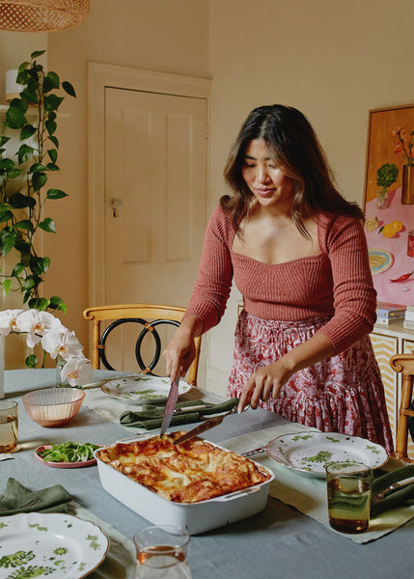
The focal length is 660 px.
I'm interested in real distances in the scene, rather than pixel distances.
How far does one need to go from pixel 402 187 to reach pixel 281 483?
237cm

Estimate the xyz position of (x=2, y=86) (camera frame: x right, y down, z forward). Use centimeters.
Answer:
(-104, -103, 333)

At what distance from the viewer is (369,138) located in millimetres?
3439

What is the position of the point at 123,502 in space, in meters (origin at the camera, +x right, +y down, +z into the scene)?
(-0.15, 0.38, 1.16)

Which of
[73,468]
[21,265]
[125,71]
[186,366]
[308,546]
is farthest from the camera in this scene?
[125,71]

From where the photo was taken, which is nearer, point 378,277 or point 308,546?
point 308,546

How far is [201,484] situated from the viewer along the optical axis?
1079mm

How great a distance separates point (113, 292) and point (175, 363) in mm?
2515

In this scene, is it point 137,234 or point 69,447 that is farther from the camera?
point 137,234

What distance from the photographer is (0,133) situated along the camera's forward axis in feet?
10.9

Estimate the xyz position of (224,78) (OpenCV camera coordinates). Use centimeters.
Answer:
(12, -141, 439)

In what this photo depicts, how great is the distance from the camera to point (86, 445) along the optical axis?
1.38 meters

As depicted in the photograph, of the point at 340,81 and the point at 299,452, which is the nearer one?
the point at 299,452

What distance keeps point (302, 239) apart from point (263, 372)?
1.89 feet

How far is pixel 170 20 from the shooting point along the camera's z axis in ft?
14.0

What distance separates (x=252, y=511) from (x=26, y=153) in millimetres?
2544

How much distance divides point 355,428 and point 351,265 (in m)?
0.47

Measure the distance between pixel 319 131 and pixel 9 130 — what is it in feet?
5.58

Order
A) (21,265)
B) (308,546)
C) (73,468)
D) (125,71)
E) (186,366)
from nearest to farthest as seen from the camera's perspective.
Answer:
(308,546) → (73,468) → (186,366) → (21,265) → (125,71)

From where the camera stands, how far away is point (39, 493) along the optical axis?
3.87ft

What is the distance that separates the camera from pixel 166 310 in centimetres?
251

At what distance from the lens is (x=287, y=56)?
3.93 m

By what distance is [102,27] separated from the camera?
398 centimetres
